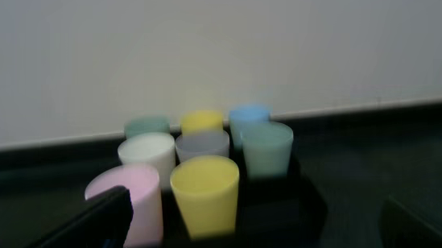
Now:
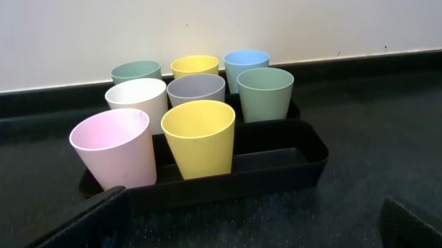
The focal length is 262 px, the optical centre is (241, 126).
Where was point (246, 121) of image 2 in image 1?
[249, 176]
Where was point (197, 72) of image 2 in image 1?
[203, 127]
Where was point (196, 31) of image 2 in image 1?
[203, 89]
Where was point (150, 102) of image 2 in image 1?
[160, 157]
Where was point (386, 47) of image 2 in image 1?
[379, 97]
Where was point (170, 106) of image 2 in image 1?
[177, 160]
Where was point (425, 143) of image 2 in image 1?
[423, 195]
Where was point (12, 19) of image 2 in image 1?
[38, 80]
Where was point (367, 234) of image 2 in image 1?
out of view
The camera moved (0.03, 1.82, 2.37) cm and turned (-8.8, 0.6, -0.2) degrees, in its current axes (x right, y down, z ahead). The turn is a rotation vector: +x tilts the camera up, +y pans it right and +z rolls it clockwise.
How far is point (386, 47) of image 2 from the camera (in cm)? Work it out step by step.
Same point in image 1: (379, 97)
Lens distortion: small
Corrected for the turn = (379, 97) rotated by (8.8, -0.6, 0.2) degrees = (380, 56)
Shift in y = 56 - 47 = 9 px, too small to triangulate
Estimated depth ~ 50.8 cm
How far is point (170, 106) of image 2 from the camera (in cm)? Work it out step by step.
Same point in image 1: (177, 160)
Lens distortion: small
Corrected for the turn = (177, 160) rotated by (8.8, -0.6, 0.2) degrees = (175, 119)
Shift in y = 119 - 106 = 13 px
Pixels from centre = 119 - 126 = -7 px
Depth = (focal length * move down - pixels from centre * move ahead) / shift = (262 * 1.82 - (-7) * 2.37) / 13 = (476.84 - (-16.59)) / 13 = 493.43 / 13 = 38.0 cm
